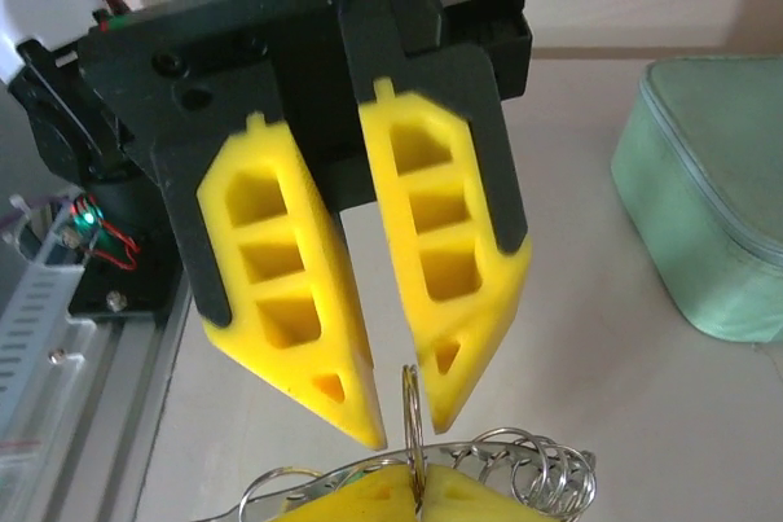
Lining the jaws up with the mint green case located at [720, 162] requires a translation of twenty centimetres right and one centimetre up.
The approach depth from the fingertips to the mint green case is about twenty-eight centimetres.
